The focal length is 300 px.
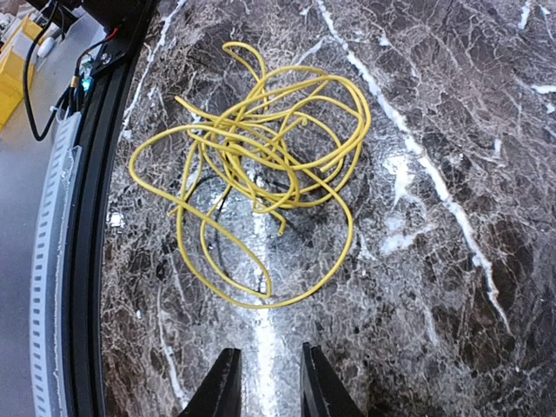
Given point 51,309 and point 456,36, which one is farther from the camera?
point 51,309

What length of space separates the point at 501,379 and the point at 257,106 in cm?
19.7

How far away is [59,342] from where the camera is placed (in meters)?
0.19

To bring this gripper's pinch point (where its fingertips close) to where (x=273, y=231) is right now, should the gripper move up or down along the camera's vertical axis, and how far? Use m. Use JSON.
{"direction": "up", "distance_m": 0.041}

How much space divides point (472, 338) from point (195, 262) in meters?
0.14

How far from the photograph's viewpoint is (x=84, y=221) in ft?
0.70

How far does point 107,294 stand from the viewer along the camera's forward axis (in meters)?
0.18

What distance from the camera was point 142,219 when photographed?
187mm

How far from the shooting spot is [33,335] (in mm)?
207

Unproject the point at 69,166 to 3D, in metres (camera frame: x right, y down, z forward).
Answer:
(-0.197, -0.042, 0.246)

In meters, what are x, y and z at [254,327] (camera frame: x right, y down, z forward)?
(-0.007, 0.058, 0.138)

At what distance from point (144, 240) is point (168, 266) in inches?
1.14

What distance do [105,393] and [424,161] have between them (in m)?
0.25

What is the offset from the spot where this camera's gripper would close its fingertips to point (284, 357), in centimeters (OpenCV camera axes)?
(0.7, 1.8, 3.5)

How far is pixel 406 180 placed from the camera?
131mm

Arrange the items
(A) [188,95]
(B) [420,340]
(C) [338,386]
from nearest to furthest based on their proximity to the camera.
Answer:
(C) [338,386] → (B) [420,340] → (A) [188,95]

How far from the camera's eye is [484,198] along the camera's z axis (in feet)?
0.37

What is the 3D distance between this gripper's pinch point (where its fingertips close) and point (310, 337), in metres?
0.04

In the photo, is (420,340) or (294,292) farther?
(294,292)

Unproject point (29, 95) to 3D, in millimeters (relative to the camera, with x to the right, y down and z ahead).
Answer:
(-463, -220, 416)

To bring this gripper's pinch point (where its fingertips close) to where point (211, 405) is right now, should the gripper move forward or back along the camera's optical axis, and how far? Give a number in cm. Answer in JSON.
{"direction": "back", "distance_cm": 3.1}

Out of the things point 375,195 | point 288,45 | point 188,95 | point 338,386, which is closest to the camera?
point 338,386

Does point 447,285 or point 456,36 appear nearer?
point 447,285

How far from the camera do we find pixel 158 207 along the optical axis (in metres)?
0.18

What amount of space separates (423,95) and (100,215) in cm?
23.7

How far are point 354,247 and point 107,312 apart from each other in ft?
0.55

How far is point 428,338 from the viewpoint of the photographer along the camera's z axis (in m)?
0.11
